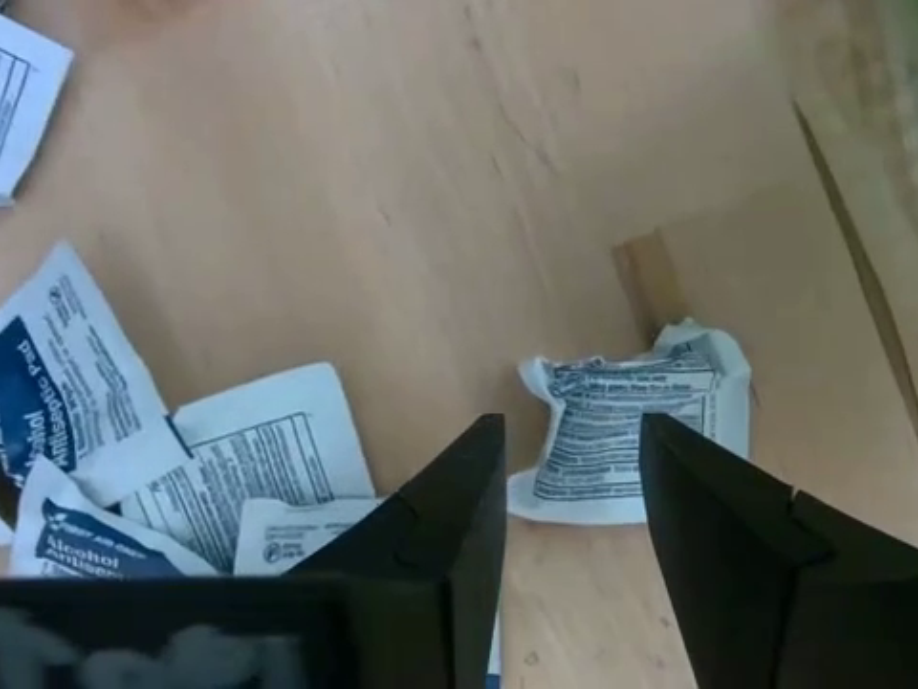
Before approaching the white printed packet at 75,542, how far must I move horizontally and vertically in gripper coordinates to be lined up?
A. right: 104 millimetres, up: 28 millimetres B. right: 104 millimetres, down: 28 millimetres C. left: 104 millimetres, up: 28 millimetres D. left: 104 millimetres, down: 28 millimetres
D

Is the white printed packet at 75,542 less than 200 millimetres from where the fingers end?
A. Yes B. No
A

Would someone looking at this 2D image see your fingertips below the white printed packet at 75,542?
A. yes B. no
B

